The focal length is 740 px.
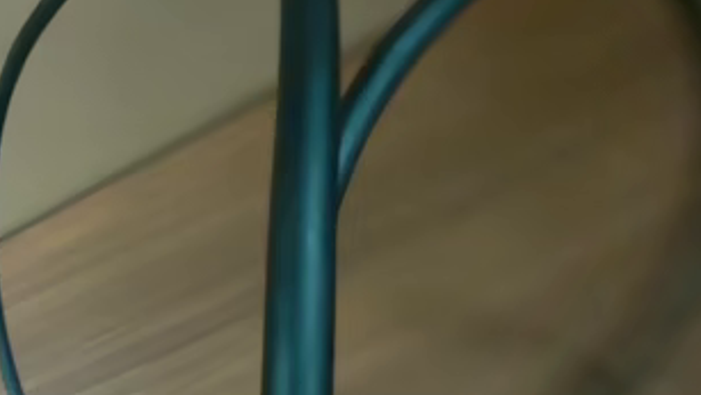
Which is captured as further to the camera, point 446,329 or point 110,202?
point 110,202

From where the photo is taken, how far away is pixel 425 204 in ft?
1.550

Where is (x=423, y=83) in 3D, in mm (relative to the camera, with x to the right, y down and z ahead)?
(48, -77, 509)

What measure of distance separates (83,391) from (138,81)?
0.607 ft

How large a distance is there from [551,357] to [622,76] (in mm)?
200

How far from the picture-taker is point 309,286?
61mm

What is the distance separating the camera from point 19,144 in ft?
1.305

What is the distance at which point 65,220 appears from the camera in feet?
1.532

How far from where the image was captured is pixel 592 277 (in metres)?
0.454

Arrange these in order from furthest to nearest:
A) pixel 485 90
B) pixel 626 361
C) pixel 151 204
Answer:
pixel 485 90 > pixel 151 204 > pixel 626 361

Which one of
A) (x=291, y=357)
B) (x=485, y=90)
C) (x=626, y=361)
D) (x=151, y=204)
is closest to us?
(x=291, y=357)

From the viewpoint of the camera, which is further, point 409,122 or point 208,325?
point 409,122

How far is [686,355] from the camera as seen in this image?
17.12 inches

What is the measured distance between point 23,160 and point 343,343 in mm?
213

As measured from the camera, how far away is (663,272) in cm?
45.5

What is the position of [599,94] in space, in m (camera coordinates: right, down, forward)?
(0.163, -0.067, 0.505)

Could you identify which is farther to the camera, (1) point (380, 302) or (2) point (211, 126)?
(2) point (211, 126)

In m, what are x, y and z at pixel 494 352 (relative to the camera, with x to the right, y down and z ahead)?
(0.082, 0.090, 0.434)

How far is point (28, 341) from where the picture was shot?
1.427 feet

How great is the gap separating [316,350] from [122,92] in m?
0.377

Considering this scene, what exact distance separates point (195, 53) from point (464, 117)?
0.603 ft

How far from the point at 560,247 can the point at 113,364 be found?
279 millimetres

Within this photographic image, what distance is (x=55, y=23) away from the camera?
0.342m
